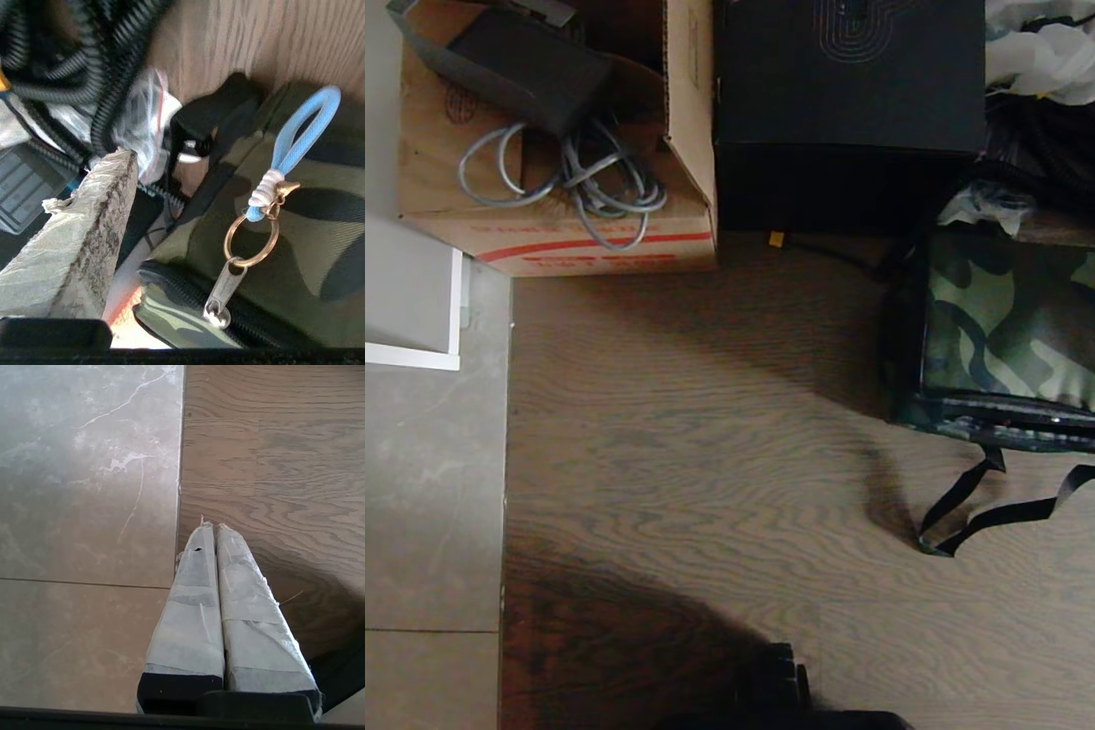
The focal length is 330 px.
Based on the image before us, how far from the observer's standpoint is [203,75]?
295mm

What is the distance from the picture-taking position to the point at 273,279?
151mm

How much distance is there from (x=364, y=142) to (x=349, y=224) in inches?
2.36

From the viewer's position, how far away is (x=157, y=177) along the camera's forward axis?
0.439 metres

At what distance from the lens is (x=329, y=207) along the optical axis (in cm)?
16.3

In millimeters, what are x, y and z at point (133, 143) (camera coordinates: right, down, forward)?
(-55, -45, 390)

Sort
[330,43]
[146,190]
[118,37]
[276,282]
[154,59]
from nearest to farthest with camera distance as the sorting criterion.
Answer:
[276,282], [330,43], [118,37], [154,59], [146,190]

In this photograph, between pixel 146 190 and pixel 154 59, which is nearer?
pixel 154 59

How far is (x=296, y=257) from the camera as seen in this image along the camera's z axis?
154 mm

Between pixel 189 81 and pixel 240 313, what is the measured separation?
0.753 feet

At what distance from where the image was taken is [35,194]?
1.553 ft

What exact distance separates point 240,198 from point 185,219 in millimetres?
36

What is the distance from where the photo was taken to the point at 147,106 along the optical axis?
34.4 centimetres

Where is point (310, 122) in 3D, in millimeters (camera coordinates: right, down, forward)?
(79, -37, 192)

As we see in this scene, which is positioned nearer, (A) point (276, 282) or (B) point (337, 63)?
(A) point (276, 282)

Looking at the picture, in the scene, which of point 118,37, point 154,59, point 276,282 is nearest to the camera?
point 276,282

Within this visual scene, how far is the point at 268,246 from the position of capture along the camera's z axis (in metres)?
0.149

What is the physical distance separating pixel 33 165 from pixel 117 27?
304mm

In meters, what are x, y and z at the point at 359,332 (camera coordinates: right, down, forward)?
(0.083, 0.071, 0.140)

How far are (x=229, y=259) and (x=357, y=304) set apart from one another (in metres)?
0.067

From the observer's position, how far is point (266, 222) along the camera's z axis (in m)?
0.162

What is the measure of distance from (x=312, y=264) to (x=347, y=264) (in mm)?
19
